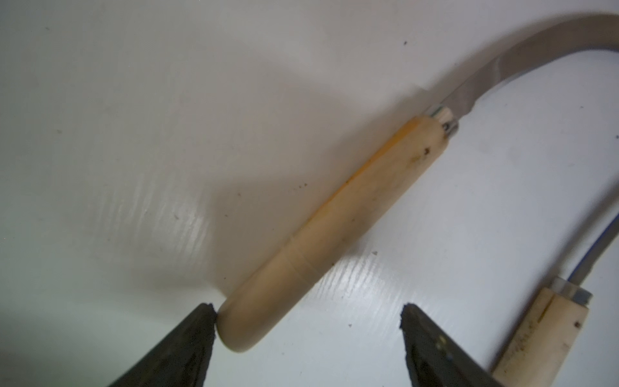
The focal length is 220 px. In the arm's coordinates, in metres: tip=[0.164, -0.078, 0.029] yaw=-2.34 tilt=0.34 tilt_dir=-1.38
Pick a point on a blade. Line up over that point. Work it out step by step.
Blade: pixel (536, 55)
Going straight down, the gripper lands at: (305, 302)
Offset right in the picture ≈ 0.117 m
Offset up in the picture ≈ 0.109 m
Picture right, in the arm's axes = (cos(yaw), sin(yaw)) = (cos(-2.34), sin(-2.34)) = (-0.696, -0.718)
Picture up, in the arm's axes = (-sin(yaw), cos(yaw)) = (0.718, -0.696)
Move = offset right × picture right + offset up × picture up = 0.117 × (-0.696, -0.718) + 0.109 × (0.718, -0.696) = (-0.003, -0.160) m
Target = tip + move = (0.164, -0.078) + (-0.003, -0.160) = (0.161, -0.238) m
Length of the move = √((-0.003)² + (-0.160)²) = 0.160 m
Lined up before moving (within 0.02 m)? 0.160 ≥ 0.02, so no
